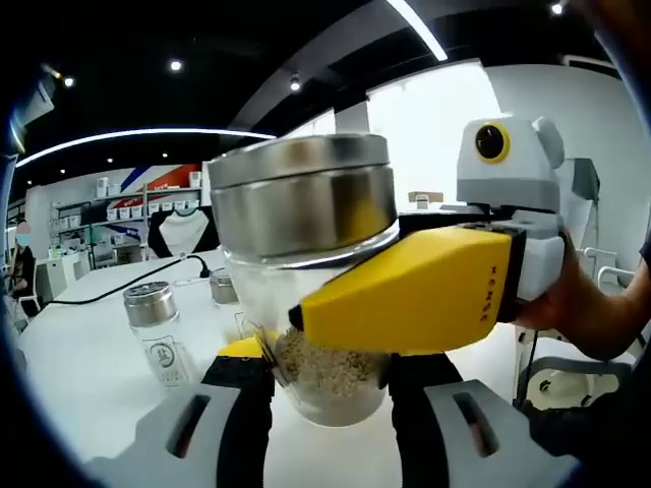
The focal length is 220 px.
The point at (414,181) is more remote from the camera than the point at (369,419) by 220 cm.
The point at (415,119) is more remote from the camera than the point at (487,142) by 203 cm.
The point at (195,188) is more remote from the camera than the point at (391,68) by 195 cm.
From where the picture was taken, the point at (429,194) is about 169 cm away.
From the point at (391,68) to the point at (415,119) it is 87 cm.
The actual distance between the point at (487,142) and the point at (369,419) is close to 19 cm.
